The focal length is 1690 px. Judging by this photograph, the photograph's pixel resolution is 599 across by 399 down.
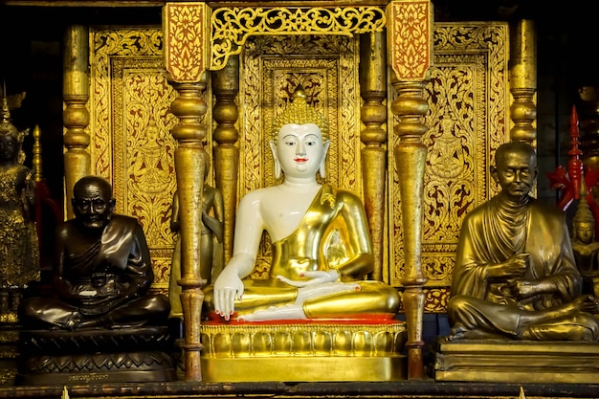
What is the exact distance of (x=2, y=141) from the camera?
424 inches

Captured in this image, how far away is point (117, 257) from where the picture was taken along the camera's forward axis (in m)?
10.1

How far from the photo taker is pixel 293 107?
35.1ft

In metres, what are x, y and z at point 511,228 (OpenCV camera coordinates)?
(1.28, 0.17, 10.24)

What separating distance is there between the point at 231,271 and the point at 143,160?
1249 mm

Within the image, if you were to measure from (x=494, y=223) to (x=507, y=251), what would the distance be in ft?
0.61

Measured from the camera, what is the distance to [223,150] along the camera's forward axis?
1089 cm

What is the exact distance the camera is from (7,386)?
980 cm

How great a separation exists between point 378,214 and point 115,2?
7.27 ft

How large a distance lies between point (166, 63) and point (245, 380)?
6.21 feet

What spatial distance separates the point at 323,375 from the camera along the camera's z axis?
9.83 meters

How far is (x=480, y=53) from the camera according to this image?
1099 centimetres

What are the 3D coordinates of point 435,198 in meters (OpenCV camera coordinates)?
(0.89, -0.01, 11.03)

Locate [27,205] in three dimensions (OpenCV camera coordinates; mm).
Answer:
(-1744, 37, 10820)

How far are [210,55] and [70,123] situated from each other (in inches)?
58.3

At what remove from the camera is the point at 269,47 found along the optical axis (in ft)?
36.2

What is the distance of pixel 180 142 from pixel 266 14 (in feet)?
3.00

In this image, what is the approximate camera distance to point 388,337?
988cm
